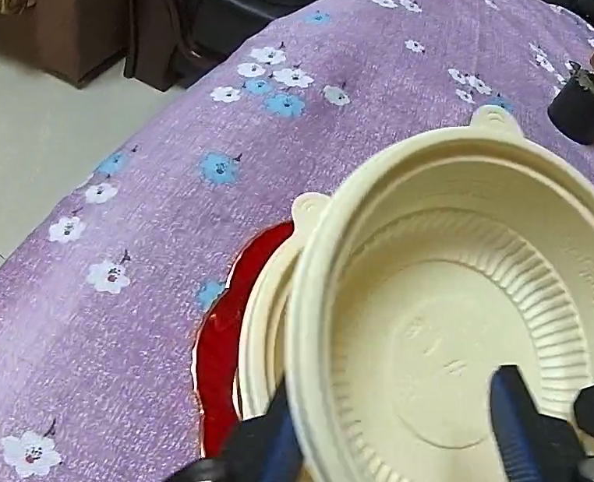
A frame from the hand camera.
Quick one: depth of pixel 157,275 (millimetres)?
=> Looks like 231 millimetres.
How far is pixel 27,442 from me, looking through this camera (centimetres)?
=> It's roughly 17.2 centimetres from the lens.
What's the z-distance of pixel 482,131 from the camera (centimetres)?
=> About 14.3 centimetres from the camera.
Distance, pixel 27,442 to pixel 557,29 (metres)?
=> 0.723 metres or so.
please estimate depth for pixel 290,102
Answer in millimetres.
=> 321 millimetres.
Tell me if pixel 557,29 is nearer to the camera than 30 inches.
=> Yes
